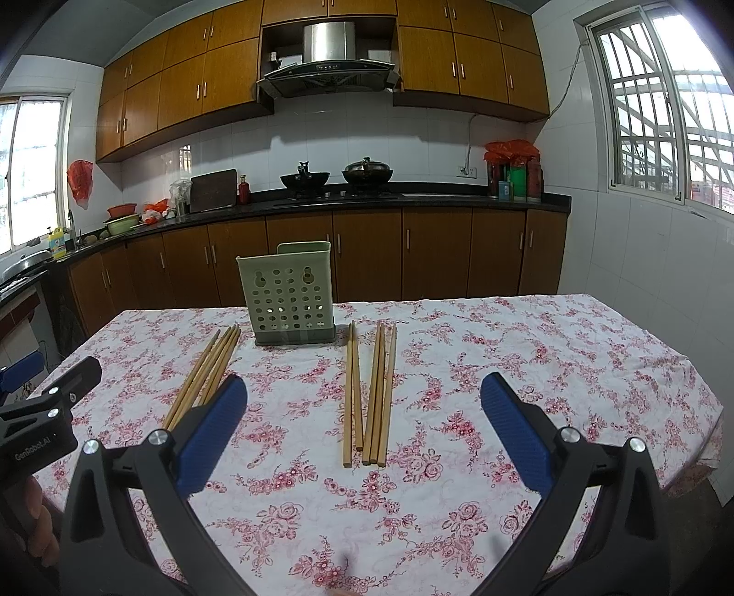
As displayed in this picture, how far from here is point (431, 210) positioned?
1.463 metres

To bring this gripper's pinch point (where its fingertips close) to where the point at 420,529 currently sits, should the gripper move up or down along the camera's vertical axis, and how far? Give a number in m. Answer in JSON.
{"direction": "down", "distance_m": 0.139}

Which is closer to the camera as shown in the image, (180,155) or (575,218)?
(575,218)

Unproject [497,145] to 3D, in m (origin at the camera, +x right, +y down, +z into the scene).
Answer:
(0.994, -1.157, 1.718)

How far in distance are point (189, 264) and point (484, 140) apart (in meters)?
2.267

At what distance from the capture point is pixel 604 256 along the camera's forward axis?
1.182 m

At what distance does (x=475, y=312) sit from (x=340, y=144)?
175.6 centimetres

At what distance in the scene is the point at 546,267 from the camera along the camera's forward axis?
5.249 ft

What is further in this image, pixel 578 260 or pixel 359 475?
pixel 578 260

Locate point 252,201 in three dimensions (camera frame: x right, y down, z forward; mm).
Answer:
(-839, -727, 1902)

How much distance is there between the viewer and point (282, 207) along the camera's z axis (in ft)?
4.694

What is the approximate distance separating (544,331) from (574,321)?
109 millimetres

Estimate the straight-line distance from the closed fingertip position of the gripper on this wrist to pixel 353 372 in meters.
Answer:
0.226

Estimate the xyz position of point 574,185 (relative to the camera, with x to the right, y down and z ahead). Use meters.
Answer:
(1.364, -0.741, 1.348)

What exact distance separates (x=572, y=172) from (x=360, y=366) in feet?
6.274

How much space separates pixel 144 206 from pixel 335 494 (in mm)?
2716

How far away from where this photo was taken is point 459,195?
6.354 feet

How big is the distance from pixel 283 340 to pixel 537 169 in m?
2.104

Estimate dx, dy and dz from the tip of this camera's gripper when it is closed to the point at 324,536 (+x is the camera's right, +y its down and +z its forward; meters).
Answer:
(-0.032, 0.142, 0.026)

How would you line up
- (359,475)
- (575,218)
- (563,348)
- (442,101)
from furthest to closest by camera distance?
(442,101), (575,218), (563,348), (359,475)

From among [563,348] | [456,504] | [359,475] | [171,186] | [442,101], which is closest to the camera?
[456,504]

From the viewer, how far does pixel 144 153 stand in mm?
1668

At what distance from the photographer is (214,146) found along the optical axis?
1730 millimetres

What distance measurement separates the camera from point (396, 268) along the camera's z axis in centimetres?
158.1

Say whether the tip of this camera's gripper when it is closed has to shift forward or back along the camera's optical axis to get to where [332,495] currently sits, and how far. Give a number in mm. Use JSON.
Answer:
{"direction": "forward", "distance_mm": 62}

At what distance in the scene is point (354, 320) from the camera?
0.486 metres

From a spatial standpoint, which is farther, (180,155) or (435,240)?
(180,155)
